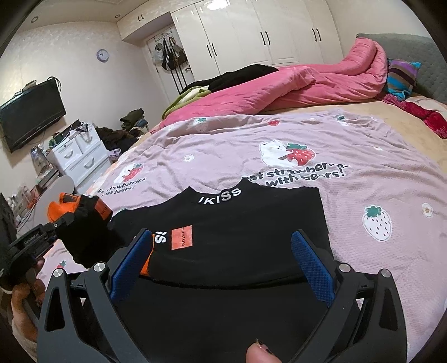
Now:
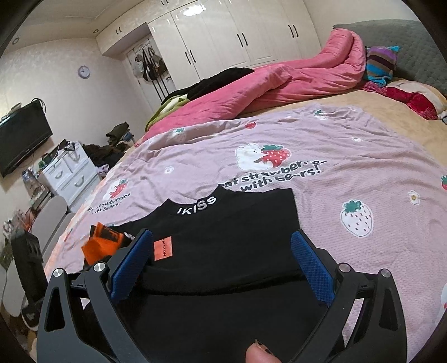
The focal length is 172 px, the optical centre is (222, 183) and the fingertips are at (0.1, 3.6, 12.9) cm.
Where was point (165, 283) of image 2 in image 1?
[184, 275]
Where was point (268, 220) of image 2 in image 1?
[295, 216]
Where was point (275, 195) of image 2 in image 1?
[301, 193]
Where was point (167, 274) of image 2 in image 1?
[186, 265]
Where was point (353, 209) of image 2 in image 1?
[374, 214]
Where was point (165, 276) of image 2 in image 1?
[183, 267]
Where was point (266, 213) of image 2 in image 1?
[294, 210]
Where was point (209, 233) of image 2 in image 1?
[234, 225]
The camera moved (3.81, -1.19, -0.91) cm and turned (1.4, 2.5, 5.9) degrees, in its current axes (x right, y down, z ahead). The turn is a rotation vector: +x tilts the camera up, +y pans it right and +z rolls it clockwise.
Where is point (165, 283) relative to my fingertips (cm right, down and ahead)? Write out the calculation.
Match in image 1: (184, 275)
Lens distortion: too large to triangulate
Estimated depth ≈ 22.3 cm
Right of the camera ≈ -8.8 cm
Down from the camera ≈ 15.6 cm
From the fingertips = (right, down, depth) − fingertips = (-8.8, 15.6, 22.3) − (0.1, 3.6, 12.9) = (-8.9, 12.0, 9.4) cm
Between the fingers? no
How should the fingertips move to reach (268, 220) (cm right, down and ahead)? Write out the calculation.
Match in image 1: (295, 216)
Lens distortion: too large to triangulate
Estimated depth ≈ 26.6 cm
Right of the camera ≈ 7.5 cm
Down from the camera ≈ 5.9 cm
From the fingertips = (right, down, depth) − fingertips = (7.5, 5.9, 26.6) − (0.1, 3.6, 12.9) = (7.4, 2.3, 13.7) cm
Between the fingers? no
